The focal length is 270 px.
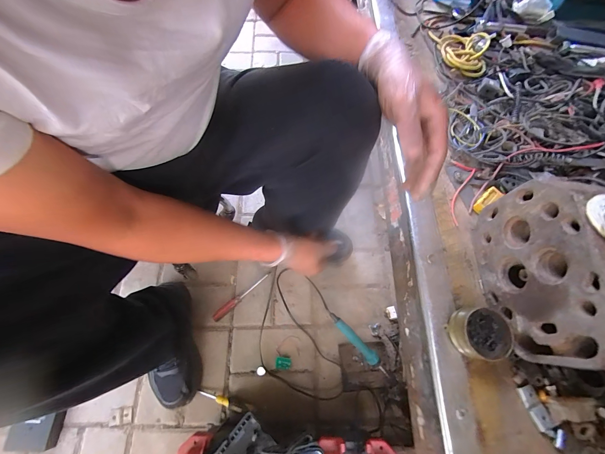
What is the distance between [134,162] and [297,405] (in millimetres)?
573

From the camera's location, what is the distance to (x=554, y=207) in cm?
30.1

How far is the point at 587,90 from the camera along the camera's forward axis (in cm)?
52.2

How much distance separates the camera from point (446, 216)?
1.424 ft

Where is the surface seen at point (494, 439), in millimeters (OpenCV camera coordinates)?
(234, 258, 323)

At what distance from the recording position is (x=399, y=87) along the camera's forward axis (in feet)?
0.886

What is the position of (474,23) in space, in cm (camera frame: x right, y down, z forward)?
(40.0, -47.5, 61.8)

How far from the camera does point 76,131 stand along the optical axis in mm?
195

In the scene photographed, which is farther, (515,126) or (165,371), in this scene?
(165,371)

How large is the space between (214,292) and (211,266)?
6.8 centimetres

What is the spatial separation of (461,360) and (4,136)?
0.501m

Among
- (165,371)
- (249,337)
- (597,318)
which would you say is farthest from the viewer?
(249,337)

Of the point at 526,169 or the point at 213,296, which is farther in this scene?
the point at 213,296

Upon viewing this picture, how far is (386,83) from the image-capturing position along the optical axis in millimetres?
284

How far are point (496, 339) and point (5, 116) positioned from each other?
529 millimetres

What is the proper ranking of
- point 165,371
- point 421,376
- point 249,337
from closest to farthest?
1. point 421,376
2. point 165,371
3. point 249,337

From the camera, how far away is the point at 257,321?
64.9cm

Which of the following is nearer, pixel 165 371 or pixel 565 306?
pixel 565 306

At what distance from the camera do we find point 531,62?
55.8 cm

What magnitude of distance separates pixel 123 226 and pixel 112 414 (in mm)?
550

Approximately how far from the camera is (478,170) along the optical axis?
1.536 ft

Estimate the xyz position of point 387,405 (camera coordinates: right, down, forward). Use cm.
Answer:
(19.0, 39.8, 59.3)

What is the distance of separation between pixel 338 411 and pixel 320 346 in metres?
0.134
